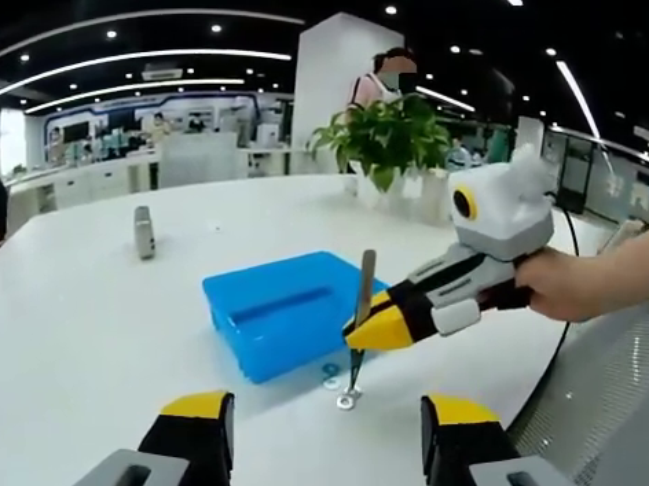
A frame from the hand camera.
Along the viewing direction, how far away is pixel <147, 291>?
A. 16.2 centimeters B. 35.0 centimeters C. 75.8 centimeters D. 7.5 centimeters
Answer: B.
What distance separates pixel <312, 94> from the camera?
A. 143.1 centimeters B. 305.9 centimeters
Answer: B.
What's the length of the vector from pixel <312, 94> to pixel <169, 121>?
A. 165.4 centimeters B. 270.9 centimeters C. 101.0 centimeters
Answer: B.
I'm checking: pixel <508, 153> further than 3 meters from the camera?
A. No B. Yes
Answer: A.
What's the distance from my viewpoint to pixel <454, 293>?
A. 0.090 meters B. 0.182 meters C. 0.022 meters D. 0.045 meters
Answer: B.
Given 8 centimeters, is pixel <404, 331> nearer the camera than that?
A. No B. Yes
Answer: A.
